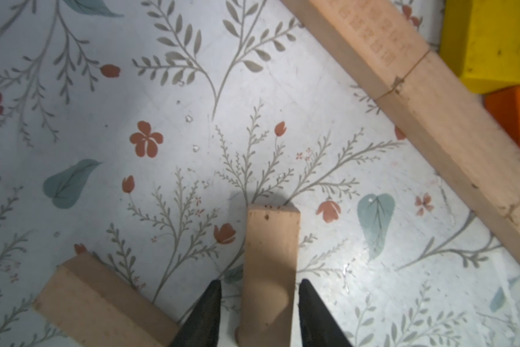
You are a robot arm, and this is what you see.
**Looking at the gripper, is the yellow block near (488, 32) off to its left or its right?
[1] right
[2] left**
[1]

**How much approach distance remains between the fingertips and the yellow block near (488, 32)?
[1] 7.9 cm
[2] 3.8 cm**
[2]

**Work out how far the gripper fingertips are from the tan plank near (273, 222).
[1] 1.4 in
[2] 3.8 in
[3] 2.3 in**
[1]

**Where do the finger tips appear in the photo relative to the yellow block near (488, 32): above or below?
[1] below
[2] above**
[1]

